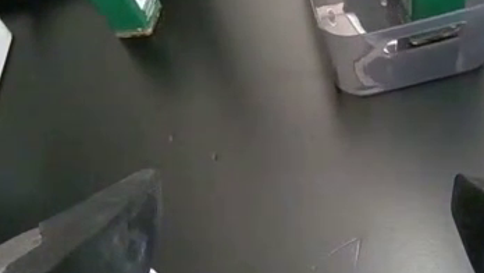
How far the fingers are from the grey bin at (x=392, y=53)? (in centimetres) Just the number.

22.1

